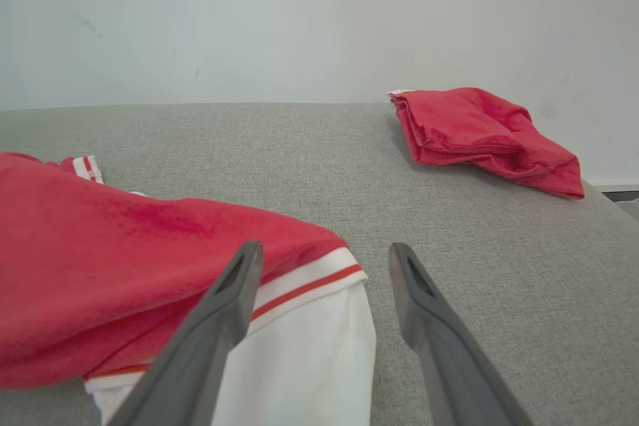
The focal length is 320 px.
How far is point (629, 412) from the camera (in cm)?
14.7
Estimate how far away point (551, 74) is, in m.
0.652
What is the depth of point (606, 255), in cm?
22.5
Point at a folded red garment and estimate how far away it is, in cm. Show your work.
Location: (482, 132)
Opposite edges: (396, 113), (575, 155)
Apparent size = √((575 − 396)² + (155 − 113)²) = 184 px
True size ≈ 15.8 cm
Distance = focal length × true size / apparent size = 320 × 15.8 / 184 = 27.5 cm
